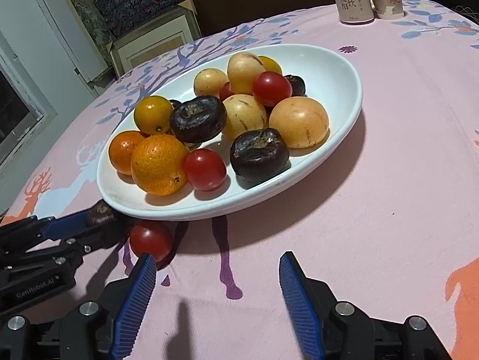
Question: In a per-half count of items, which half's total, right or left, does the yellow-orange round fruit at <158, 156> add to?
A: left B: right
Answer: A

Question: Which half of the photo could you skip when looking for the yellow-orange round fruit at <158, 156>, left or right?
A: right B: left
Answer: A

